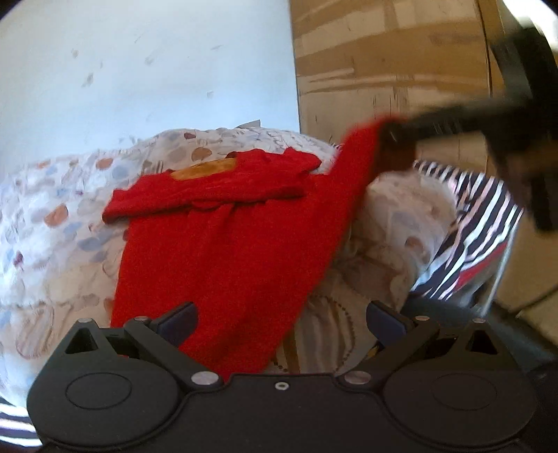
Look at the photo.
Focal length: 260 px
**Question:** Now determine: the spot at (470,236) or the wooden cabinet at (384,62), which is farther from the camera?
**Answer:** The wooden cabinet.

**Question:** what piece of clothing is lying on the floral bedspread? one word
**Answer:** sweater

**Question:** How far from the camera would you say the sweater at (226,251) is?
**Answer:** ~28 cm.

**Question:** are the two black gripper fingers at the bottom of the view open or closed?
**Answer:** they're open

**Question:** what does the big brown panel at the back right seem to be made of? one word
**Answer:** wood

**Question:** distance from camera to the spot at (278,109)?
**Answer:** ~163 cm.

**Question:** How far is the spot at (478,79) from where the picture was taken?
**Answer:** ~55 cm.

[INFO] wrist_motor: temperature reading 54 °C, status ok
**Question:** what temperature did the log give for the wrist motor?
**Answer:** 54 °C

